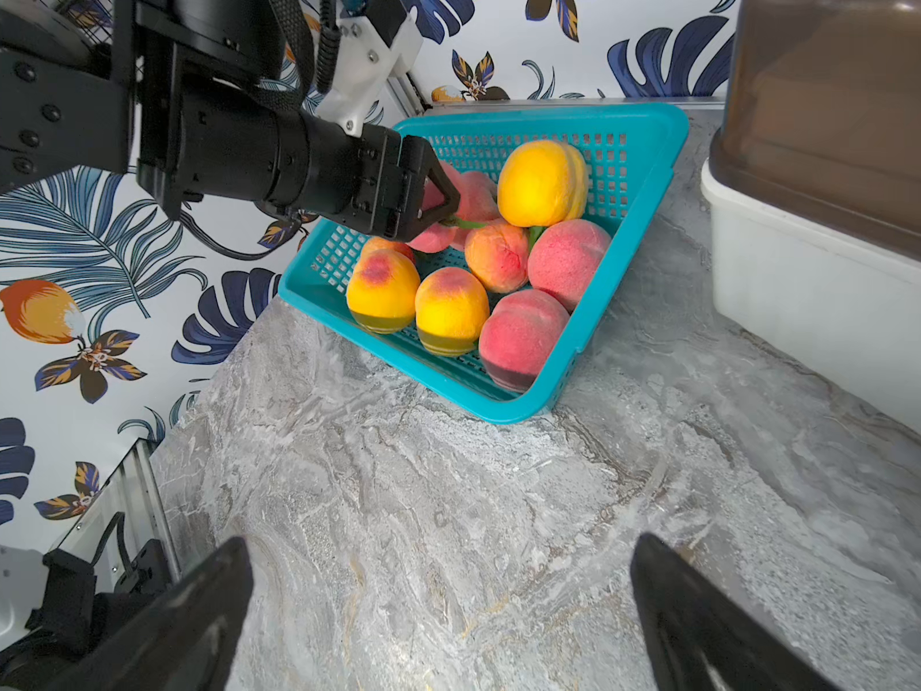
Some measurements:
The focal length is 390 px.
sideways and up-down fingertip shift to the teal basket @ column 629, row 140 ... 14.9 centimetres to the right, 8.2 centimetres up
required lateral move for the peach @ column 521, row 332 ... Right
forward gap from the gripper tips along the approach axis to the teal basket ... 29.2 centimetres
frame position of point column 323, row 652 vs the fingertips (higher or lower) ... Lower
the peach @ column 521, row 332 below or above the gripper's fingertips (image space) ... Above
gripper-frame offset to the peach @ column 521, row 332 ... 5.6 centimetres to the right, 4.0 centimetres down, 20.3 centimetres forward
